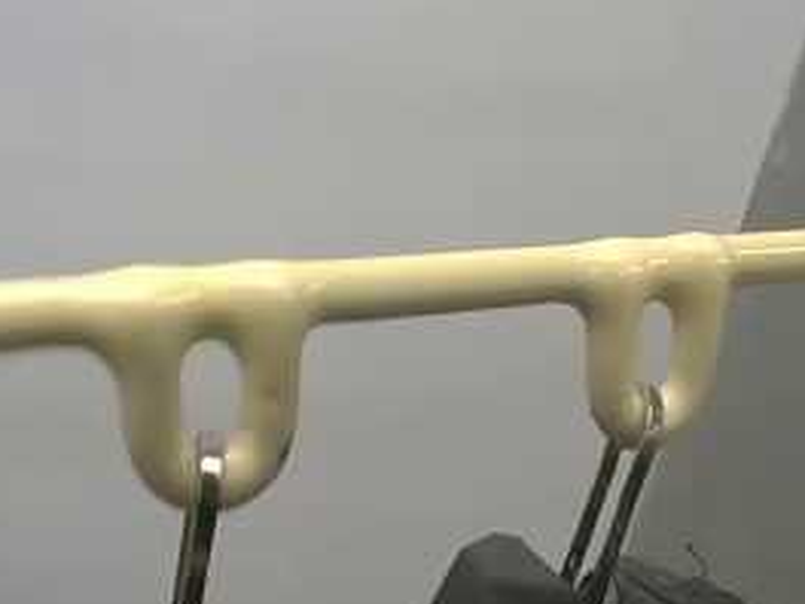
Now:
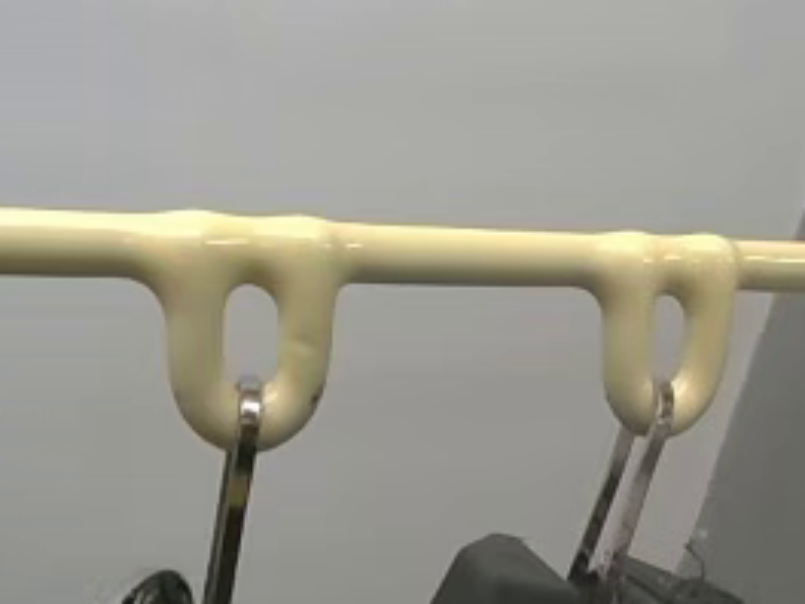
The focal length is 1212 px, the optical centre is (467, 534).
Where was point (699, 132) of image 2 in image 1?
[580, 217]
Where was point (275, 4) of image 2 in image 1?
[137, 76]
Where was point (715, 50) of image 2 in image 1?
[595, 135]
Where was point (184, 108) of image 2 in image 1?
[38, 180]
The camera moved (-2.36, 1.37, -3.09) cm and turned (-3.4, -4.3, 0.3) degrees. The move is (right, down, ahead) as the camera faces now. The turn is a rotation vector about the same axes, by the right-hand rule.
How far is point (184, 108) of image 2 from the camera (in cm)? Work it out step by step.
Match in image 1: (38, 180)
Lens distortion: small
Corrected for the turn = (38, 180) rotated by (3.4, 4.3, -0.3) degrees = (129, 112)
Disparity in x = 129 - 184 = -55 px
Pixels from centre = 129 - 467 = -338 px
Depth = (focal length · move right - pixels from centre · move ahead) / disparity = (1212 · (-2.36) - (-338) · (-3.09)) / (-55) = (-2860.32 - 1044.42) / (-55) = -3904.74 / (-55) = 71.0 cm
